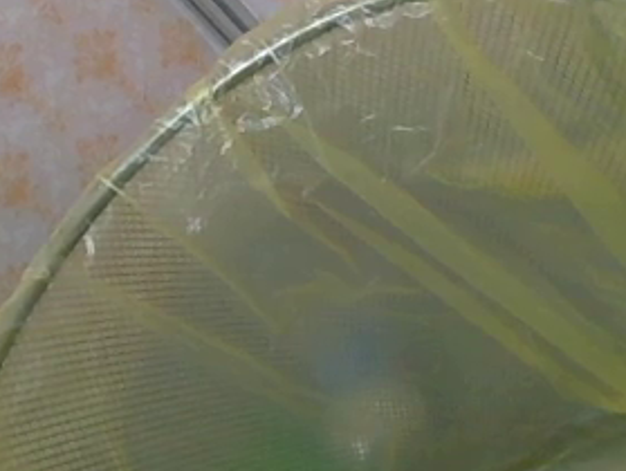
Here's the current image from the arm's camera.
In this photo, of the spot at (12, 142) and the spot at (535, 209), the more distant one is the spot at (12, 142).
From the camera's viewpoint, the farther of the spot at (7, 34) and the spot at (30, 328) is the spot at (7, 34).
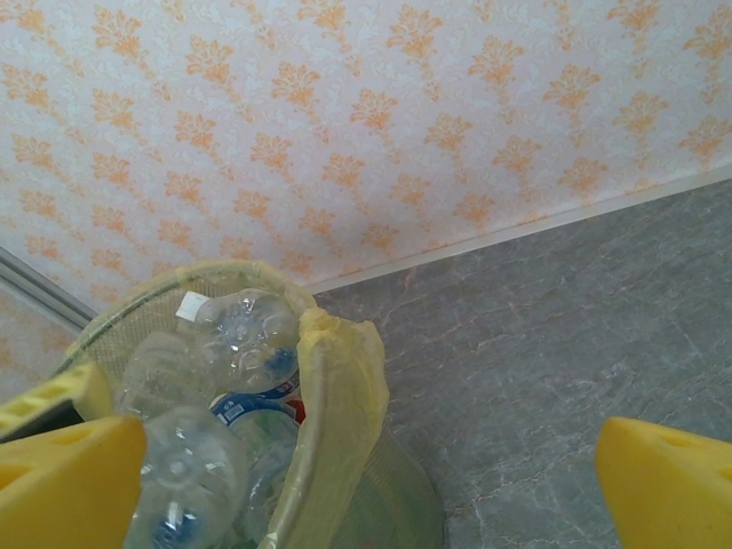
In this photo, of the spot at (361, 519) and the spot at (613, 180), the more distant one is the spot at (613, 180).
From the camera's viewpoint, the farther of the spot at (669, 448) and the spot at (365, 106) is the spot at (365, 106).
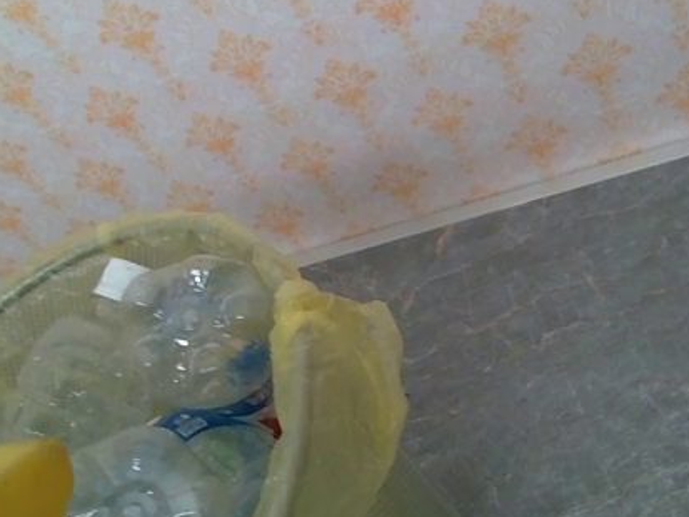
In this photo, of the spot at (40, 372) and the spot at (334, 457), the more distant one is the spot at (40, 372).
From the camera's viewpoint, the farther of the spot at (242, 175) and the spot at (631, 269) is the spot at (242, 175).
